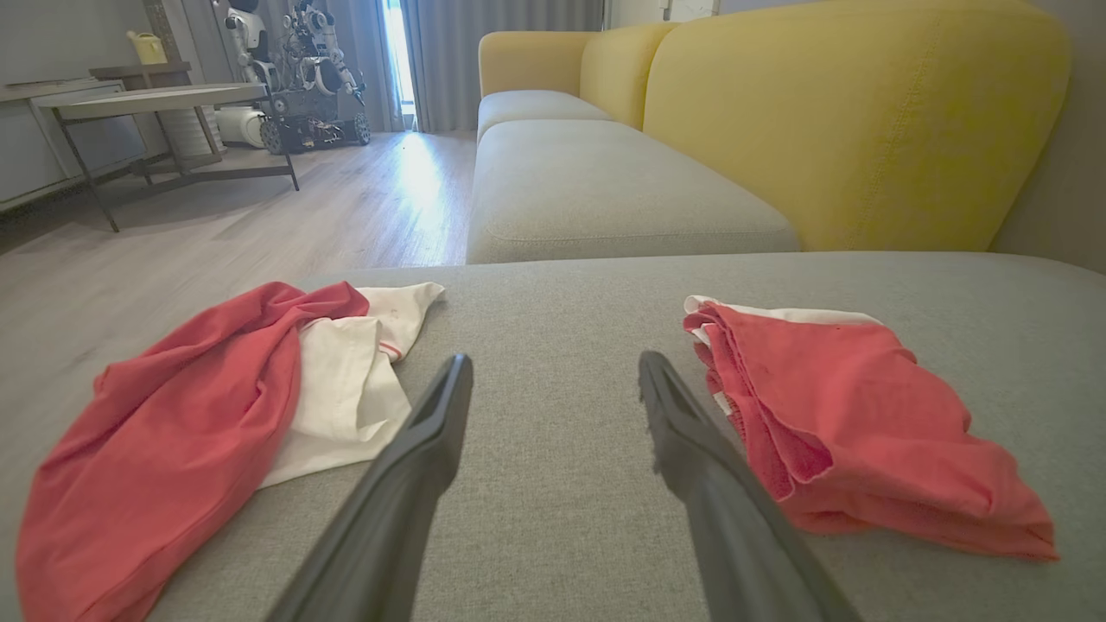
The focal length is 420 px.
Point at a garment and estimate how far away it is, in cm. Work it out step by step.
Location: (155, 467)
Endpoints: (94, 392), (252, 492)
Span in the image = √((252 − 94)² + (492 − 392)²) = 187 px
Physical span ≈ 9.7 cm
Distance from the camera = focal length × physical span ÷ span in the image = 420 × 9.7 ÷ 187 = 21.8 cm
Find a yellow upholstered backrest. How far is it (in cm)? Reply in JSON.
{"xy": [869, 106], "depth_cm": 61.0}
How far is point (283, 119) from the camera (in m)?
2.732
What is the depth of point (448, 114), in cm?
345.4
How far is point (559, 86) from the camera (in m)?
2.629
